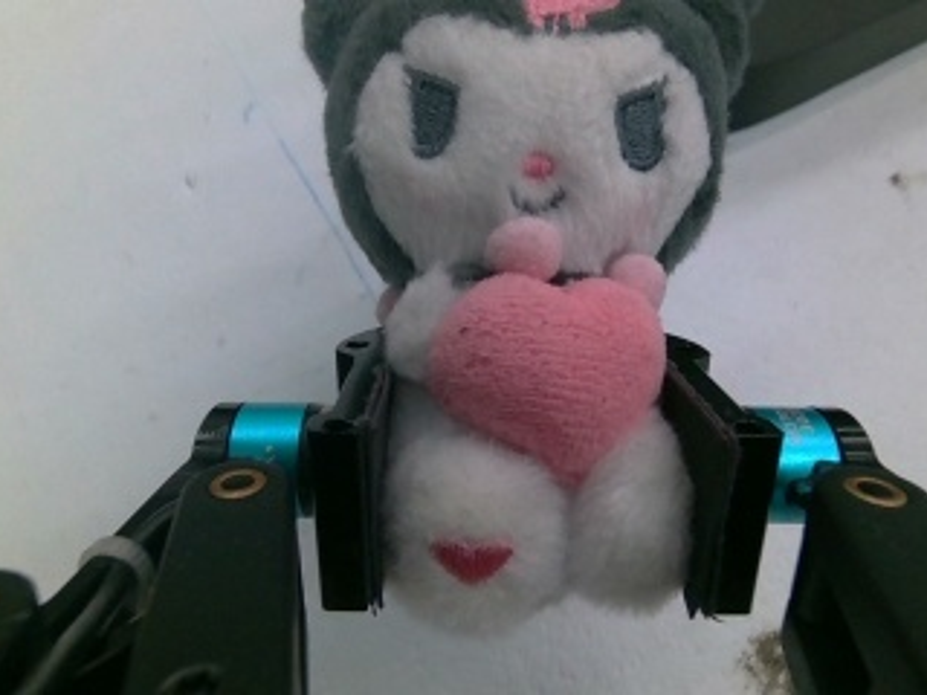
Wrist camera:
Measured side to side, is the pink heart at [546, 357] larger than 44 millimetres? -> No.
